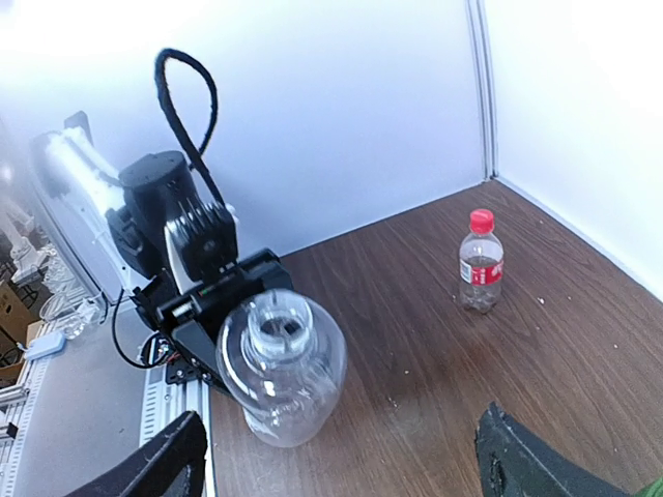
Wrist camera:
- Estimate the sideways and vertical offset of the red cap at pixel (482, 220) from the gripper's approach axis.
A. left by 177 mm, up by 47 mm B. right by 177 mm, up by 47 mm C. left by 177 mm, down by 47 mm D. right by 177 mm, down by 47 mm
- D. right by 177 mm, down by 47 mm
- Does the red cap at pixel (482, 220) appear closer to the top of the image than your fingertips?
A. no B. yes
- B. yes
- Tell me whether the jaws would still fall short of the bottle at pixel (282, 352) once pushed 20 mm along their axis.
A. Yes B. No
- A. Yes
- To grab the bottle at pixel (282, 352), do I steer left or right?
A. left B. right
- A. left
